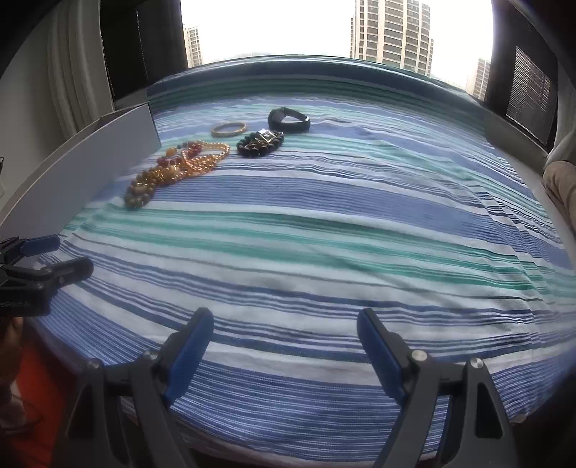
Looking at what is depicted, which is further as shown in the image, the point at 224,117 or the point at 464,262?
the point at 224,117

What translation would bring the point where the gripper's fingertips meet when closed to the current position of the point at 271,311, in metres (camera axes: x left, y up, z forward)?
(0.010, -0.007, 0.017)

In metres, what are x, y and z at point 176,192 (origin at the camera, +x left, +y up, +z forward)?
(0.134, 0.068, 0.244)

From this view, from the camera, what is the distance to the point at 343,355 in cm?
12.4

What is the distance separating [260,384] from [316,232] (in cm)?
13.0

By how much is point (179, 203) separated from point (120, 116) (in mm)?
234

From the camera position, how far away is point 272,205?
0.22 metres

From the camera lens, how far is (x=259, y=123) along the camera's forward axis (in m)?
0.38

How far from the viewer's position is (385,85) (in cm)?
49.4

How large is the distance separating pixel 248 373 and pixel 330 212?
0.16 m

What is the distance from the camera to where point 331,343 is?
129 millimetres

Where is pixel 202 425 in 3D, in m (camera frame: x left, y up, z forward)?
(0.050, -0.106, 0.093)

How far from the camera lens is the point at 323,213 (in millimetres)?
206

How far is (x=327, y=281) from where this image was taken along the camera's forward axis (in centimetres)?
16.1

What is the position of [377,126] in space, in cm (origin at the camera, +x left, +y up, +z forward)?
(-19.0, 25.0, 37.8)

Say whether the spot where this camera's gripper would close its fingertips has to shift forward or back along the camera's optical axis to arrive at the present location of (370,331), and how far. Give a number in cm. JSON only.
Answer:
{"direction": "back", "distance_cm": 4.1}

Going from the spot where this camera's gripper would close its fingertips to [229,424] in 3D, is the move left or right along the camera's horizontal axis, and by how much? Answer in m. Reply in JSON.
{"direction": "left", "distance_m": 0.034}

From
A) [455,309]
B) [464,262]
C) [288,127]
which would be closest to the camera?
[455,309]

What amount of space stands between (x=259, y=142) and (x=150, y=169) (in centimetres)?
16.8

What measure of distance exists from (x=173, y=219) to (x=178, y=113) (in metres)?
0.53

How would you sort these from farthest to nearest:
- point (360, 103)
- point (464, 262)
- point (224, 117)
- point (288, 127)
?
point (360, 103)
point (224, 117)
point (288, 127)
point (464, 262)

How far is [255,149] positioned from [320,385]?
28.5 centimetres

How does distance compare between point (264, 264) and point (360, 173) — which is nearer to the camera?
point (264, 264)

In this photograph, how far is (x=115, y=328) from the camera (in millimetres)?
132

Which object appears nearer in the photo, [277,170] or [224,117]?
[277,170]

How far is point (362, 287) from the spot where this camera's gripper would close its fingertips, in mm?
63

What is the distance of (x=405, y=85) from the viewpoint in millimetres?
474
